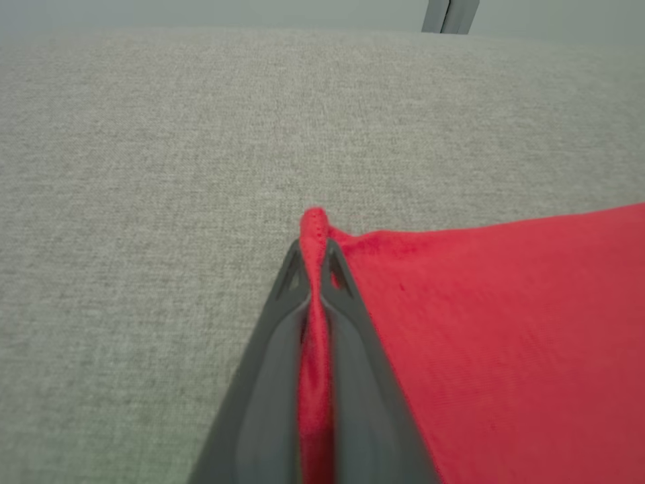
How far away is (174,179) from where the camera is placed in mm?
122

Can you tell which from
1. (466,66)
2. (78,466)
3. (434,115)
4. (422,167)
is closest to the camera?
(78,466)

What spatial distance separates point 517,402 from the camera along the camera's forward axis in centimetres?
8.2

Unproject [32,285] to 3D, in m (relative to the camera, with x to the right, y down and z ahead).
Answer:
(-0.090, 0.014, 0.095)

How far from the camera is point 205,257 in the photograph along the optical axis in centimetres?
10.4

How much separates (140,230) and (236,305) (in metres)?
0.04

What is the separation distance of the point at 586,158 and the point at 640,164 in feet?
0.08

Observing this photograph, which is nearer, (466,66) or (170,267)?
(170,267)

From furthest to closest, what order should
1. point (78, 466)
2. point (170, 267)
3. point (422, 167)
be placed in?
point (422, 167)
point (170, 267)
point (78, 466)

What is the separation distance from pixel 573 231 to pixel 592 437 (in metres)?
0.07

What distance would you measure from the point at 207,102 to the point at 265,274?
0.10 meters

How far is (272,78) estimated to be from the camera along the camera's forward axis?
0.550ft

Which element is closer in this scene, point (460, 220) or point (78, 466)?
point (78, 466)

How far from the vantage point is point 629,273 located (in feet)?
0.34

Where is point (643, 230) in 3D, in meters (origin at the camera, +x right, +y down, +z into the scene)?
(0.113, -0.004, 0.116)

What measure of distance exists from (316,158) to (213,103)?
63mm

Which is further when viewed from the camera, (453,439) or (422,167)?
(422,167)

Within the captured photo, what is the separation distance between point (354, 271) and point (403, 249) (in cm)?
1.9

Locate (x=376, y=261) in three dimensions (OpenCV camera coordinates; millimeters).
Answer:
(17, 6, 104)

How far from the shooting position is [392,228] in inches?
4.47

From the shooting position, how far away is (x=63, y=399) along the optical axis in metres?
0.08

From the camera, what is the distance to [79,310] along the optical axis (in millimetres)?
92

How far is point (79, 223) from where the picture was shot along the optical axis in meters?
0.11
